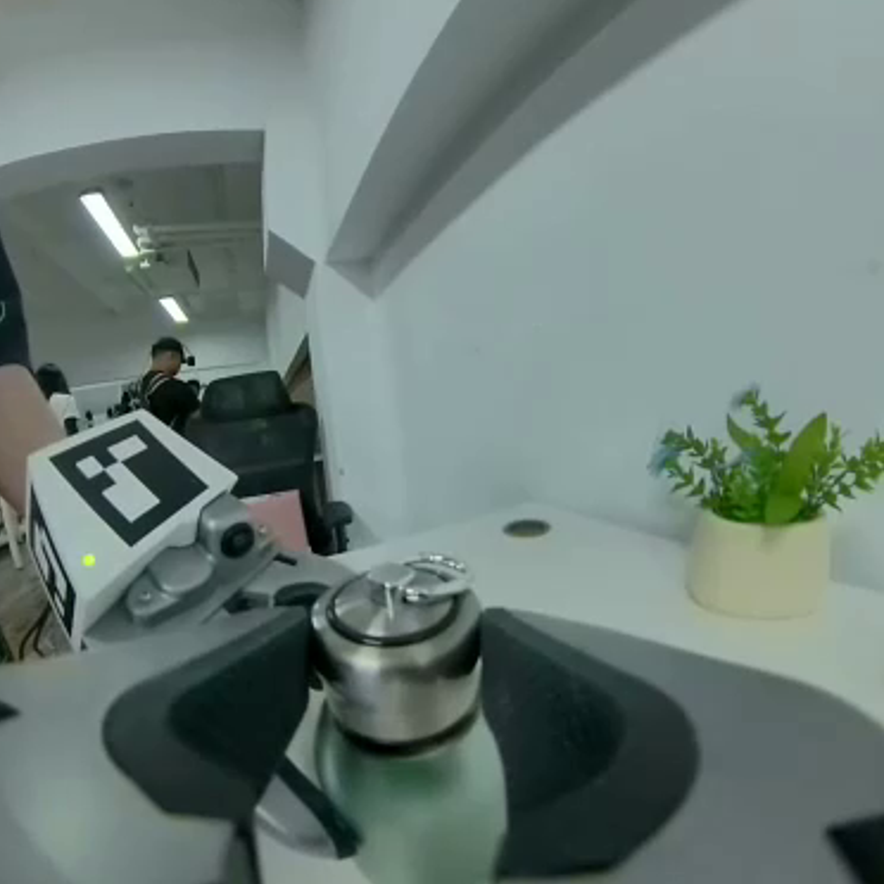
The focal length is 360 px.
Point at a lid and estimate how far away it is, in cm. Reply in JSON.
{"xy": [371, 609], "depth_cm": 10.6}
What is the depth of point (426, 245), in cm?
82.6
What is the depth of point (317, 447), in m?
1.410
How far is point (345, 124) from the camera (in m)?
0.776
